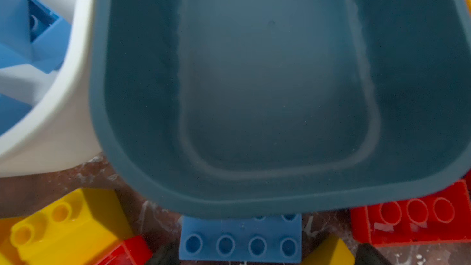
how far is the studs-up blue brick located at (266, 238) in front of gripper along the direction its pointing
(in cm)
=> 1.7
